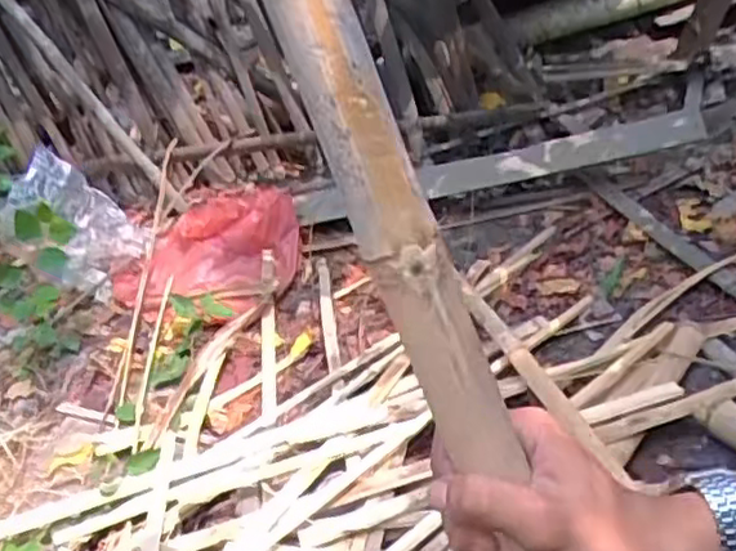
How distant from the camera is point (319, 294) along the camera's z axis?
1.468m

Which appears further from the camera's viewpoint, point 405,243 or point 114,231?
point 114,231

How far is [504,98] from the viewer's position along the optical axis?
1712 mm

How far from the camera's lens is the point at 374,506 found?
100.2cm

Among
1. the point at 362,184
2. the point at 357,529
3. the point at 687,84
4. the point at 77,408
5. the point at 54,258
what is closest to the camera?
the point at 362,184

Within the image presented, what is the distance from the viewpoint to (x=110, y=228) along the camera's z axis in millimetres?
1593

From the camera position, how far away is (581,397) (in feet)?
3.558

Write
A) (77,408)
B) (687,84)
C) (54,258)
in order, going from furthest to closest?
(687,84) → (54,258) → (77,408)

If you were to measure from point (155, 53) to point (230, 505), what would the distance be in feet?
3.136

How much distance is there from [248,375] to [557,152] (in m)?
0.692

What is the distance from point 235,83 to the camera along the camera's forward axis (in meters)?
1.673

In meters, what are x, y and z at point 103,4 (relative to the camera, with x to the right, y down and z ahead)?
(-0.503, -0.516, 1.541)

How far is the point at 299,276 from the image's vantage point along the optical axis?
150.6 centimetres

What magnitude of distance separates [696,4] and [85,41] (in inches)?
49.17

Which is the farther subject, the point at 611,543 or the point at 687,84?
the point at 687,84

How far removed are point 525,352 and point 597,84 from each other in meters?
0.793

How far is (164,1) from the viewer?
61.75 inches

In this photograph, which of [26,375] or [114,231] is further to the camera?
[114,231]

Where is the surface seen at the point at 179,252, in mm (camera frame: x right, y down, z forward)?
(-369, -44, 1590)

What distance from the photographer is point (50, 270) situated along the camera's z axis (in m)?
1.534

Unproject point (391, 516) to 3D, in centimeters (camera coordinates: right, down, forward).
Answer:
(2.8, 29.3, 98.7)

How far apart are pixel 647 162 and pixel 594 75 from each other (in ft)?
0.973

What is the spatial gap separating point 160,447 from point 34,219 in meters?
0.476
